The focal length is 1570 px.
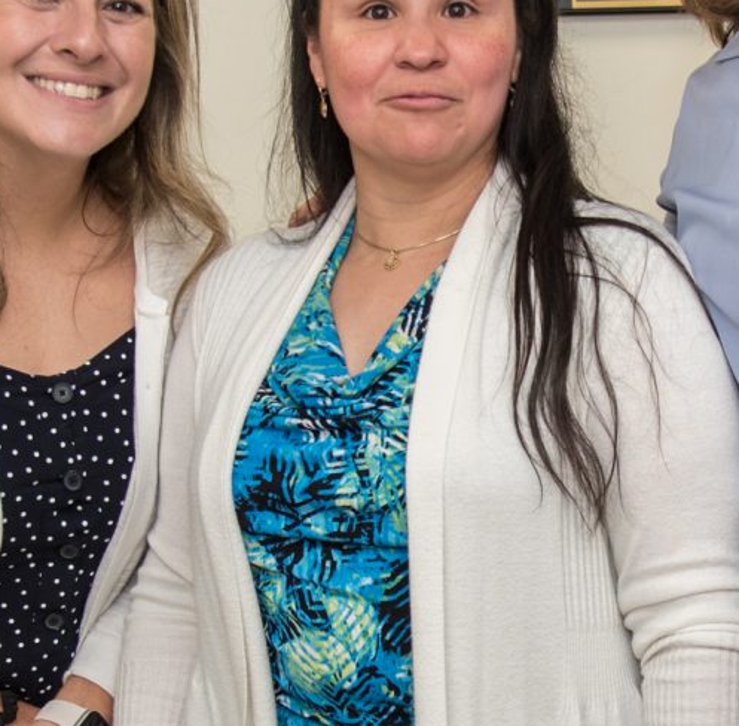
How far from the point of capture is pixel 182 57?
1911 millimetres

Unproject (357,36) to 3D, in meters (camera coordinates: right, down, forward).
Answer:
(-0.01, -0.34, 1.60)

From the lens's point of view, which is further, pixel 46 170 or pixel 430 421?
pixel 46 170

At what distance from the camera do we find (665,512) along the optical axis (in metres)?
1.48

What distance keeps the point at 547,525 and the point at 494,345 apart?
18 cm

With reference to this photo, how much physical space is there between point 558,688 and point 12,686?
63 centimetres

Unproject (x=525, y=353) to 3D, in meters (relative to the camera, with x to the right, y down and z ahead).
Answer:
(0.15, -0.01, 1.50)

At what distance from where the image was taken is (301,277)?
1.69m

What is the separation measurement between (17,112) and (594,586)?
2.59 feet

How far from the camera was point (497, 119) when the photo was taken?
164 centimetres

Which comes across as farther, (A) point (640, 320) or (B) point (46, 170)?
(B) point (46, 170)

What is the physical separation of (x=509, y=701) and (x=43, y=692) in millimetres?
576

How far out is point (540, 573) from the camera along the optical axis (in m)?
1.50

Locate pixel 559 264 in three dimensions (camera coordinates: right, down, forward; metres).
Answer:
(0.19, -0.10, 1.53)

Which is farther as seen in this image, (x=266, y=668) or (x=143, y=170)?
(x=143, y=170)

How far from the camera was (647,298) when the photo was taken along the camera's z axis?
5.01 feet

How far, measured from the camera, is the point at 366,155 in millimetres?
1678

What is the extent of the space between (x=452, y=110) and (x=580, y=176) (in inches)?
8.6

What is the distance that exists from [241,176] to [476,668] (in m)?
1.51

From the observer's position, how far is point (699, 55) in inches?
106

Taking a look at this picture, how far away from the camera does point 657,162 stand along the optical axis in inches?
108
